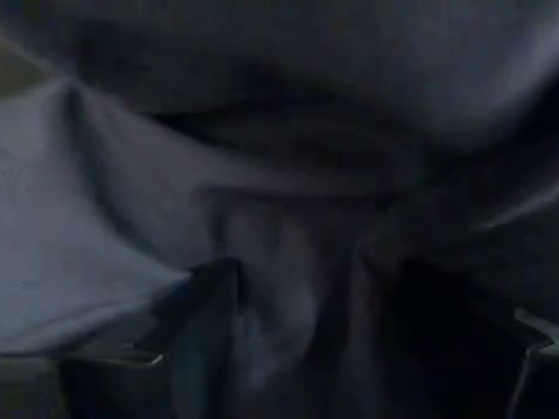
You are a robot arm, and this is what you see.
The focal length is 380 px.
> Tell me the distance between the camera and the surface at (101, 203).
[A] 68 millimetres
[B] 121 millimetres
B
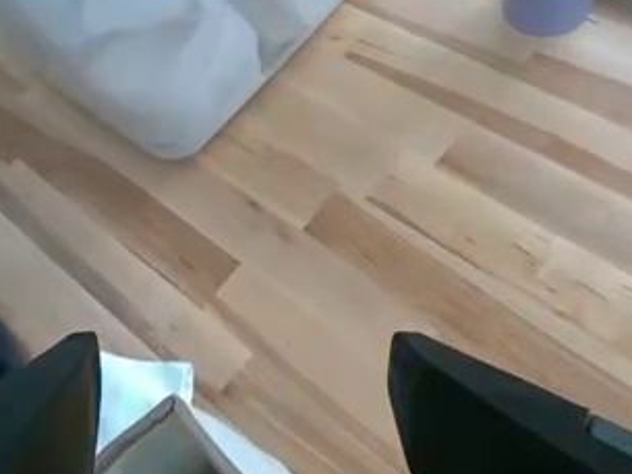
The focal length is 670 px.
> Tell me the distance between the camera and the surface at (477, 286).
[A] 766 millimetres
[B] 451 millimetres
[C] 266 millimetres
B
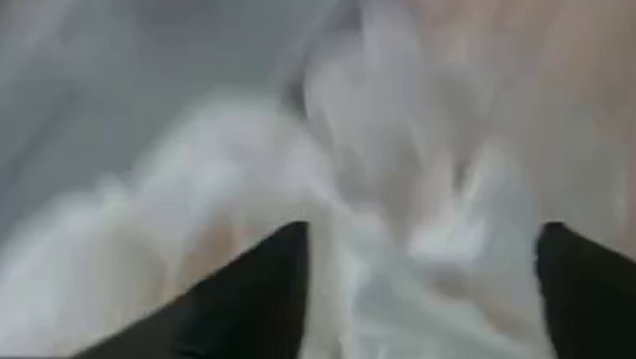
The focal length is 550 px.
> Tell me the distance between the camera and the surface at (587, 92).
[A] 447 millimetres
[B] 242 millimetres
[C] 1526 millimetres
[D] 826 millimetres
A
